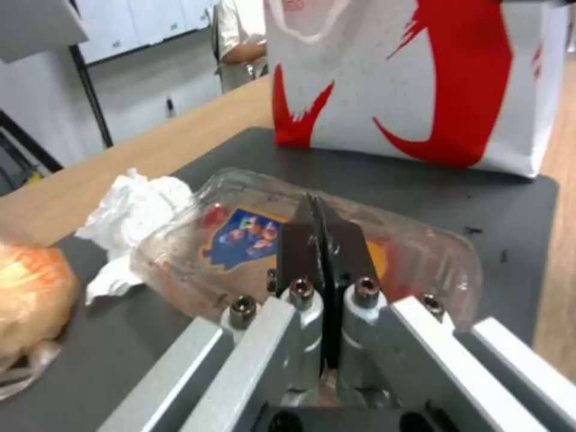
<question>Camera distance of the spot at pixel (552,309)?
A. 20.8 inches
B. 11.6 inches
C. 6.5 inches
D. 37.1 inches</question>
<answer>C. 6.5 inches</answer>
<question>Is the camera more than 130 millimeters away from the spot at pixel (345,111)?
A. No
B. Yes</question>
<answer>B. Yes</answer>
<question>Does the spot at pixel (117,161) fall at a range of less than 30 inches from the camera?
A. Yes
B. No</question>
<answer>A. Yes</answer>
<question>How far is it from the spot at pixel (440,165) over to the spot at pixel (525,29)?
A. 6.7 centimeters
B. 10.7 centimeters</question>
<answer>B. 10.7 centimeters</answer>
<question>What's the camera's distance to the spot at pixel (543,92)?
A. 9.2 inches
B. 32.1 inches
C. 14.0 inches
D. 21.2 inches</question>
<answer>A. 9.2 inches</answer>
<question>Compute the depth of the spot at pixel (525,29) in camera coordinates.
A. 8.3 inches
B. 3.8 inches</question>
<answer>A. 8.3 inches</answer>
